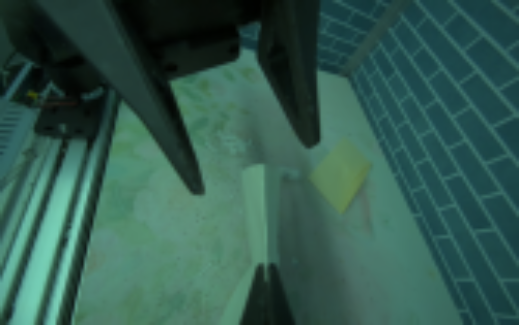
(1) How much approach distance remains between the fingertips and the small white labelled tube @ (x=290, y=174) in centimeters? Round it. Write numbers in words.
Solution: twenty-eight centimetres
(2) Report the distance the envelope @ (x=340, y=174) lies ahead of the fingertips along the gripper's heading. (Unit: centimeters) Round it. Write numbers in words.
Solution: thirty-six centimetres
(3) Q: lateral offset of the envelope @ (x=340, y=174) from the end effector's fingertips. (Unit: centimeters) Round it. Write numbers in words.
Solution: right twenty centimetres
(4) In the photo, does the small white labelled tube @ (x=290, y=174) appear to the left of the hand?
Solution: no
